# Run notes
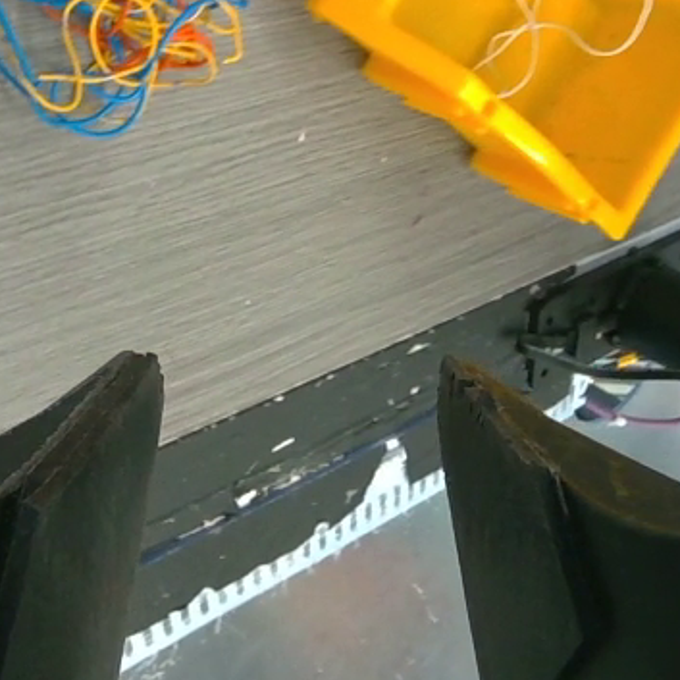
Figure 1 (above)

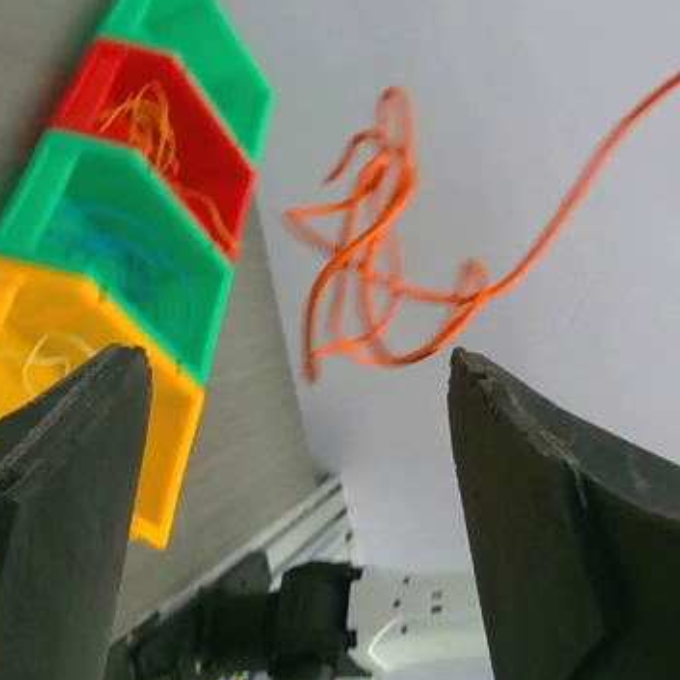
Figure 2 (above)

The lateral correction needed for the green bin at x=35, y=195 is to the left.
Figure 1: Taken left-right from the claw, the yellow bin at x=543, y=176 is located 0.10 m to the right.
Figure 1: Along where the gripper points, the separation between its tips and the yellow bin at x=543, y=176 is 0.15 m.
